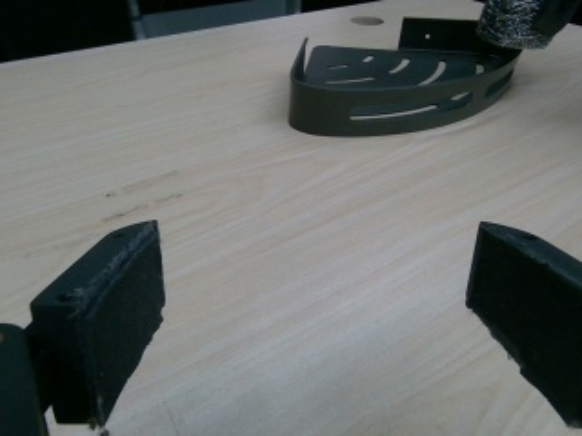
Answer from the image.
**What's the range from the camera to the spot at pixel (528, 396)?**
Approx. 16.7 cm

**What's the 3D distance the spot at pixel (106, 51) to the spot at pixel (528, 396)?**
Approx. 51.5 cm

**How far does the camera sit from the spot at pixel (106, 51)?**
Approx. 46.3 cm

**For this image, determine the depth of the spot at pixel (73, 326).**
Approx. 6.3 cm

**Quick one: depth of the spot at pixel (215, 235)?**
Approx. 23.6 cm

**camera to the spot at pixel (513, 218) distance pls**
Approx. 25.3 cm

**From the camera, how far is the spot at pixel (530, 180)?**
Approx. 28.4 cm

